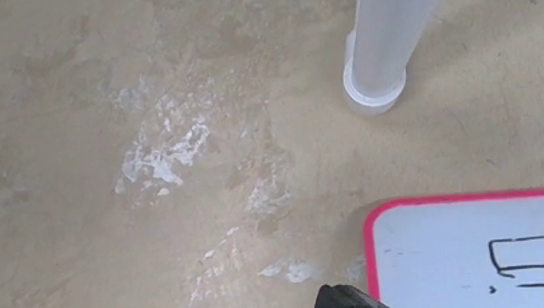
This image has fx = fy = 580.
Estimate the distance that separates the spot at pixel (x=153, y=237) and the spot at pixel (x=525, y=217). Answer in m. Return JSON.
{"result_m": 0.233}
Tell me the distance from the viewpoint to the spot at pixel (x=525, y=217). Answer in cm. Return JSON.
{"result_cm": 36.2}
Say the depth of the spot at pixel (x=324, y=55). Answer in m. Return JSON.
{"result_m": 0.391}
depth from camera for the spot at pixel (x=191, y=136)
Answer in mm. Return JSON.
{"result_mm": 398}
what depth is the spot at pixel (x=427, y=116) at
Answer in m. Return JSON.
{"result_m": 0.379}
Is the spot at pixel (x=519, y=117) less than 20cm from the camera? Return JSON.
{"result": false}
